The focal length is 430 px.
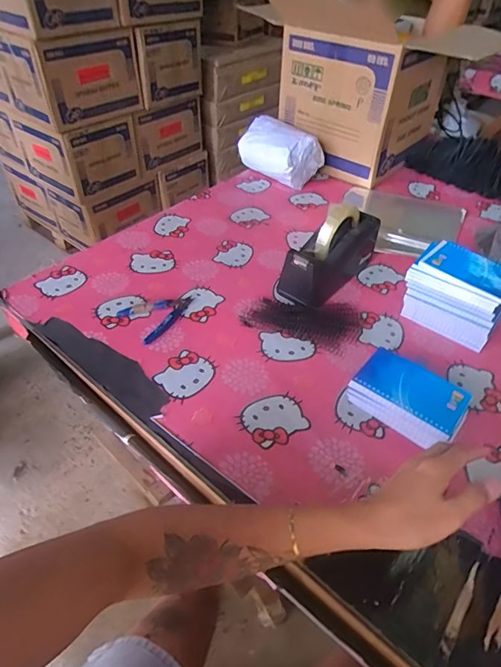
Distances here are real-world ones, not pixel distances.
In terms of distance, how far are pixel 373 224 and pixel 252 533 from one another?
0.589m

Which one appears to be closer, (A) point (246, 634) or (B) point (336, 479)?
(B) point (336, 479)

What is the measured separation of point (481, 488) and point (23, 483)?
149.6 cm

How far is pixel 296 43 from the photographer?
3.253 feet

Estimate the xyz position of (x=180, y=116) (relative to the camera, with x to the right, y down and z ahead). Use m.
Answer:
(-0.362, -1.129, 2.228)

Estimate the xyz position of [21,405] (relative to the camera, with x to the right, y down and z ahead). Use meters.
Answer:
(-0.886, 0.279, 1.662)

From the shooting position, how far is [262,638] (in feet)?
3.699

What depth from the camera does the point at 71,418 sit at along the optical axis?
162.9 centimetres

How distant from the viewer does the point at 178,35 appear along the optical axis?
200.2 cm

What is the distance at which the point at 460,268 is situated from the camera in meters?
0.648

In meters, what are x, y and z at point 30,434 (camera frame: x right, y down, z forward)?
(-0.798, 0.367, 1.558)

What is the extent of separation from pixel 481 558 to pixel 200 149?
2.422 metres

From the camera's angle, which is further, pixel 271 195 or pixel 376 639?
pixel 271 195

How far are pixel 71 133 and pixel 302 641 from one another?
2015 mm

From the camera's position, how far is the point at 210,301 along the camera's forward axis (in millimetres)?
744

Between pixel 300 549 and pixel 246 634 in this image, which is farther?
pixel 246 634

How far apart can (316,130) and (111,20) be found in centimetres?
129.1

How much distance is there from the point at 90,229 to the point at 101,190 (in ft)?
0.707

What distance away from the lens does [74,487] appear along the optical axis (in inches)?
56.50

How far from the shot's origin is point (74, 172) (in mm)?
1907

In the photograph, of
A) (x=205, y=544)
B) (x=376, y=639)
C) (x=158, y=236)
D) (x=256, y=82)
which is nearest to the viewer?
(x=205, y=544)

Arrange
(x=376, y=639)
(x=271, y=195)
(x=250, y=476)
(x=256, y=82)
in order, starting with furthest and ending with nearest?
1. (x=256, y=82)
2. (x=271, y=195)
3. (x=250, y=476)
4. (x=376, y=639)

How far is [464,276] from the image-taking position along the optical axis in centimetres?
63.9
